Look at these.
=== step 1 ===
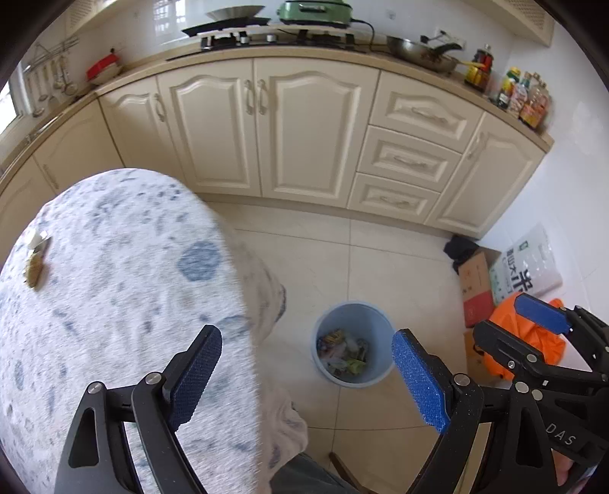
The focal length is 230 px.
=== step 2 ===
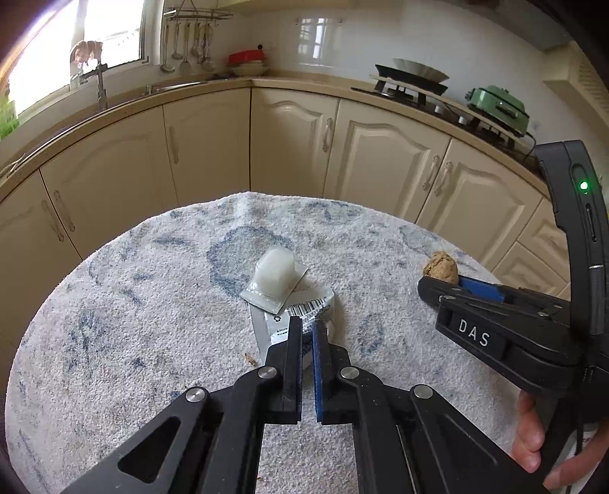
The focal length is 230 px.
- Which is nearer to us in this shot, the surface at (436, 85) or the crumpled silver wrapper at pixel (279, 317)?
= crumpled silver wrapper at pixel (279, 317)
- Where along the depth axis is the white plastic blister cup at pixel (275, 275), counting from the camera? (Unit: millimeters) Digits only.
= 138
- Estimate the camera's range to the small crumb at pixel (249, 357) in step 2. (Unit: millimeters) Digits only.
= 119
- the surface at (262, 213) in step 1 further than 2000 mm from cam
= No
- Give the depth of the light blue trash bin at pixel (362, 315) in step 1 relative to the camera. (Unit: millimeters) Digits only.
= 696
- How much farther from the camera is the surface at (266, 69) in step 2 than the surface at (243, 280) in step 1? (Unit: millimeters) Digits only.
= 928
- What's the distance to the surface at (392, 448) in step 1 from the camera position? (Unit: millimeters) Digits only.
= 621
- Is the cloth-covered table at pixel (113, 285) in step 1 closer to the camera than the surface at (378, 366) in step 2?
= No
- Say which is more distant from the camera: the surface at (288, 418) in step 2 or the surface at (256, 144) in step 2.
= surface at (256, 144) in step 2
